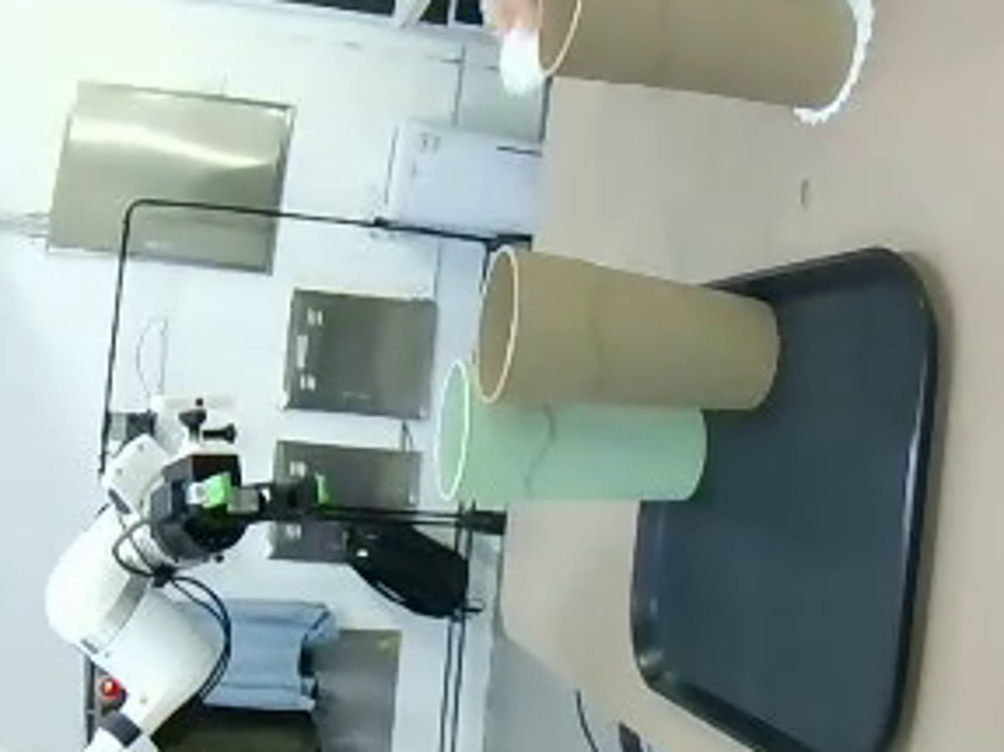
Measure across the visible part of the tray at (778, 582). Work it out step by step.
True size ≈ 26.4 cm
Opposite edges: (758, 750), (807, 263)
Size in the image = sqrt((807 - 758)^2 + (750 - 263)^2) = 489 px
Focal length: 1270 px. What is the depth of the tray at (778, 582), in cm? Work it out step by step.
Distance = focal length * true size / size in the image = 1270 * 26.4 / 489 = 68.6 cm
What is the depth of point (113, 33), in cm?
395.4
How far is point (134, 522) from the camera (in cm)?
107.3
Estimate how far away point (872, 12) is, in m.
0.63
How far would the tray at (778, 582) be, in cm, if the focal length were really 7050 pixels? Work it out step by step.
Distance = focal length * true size / size in the image = 7050 * 26.4 / 489 = 380.6 cm
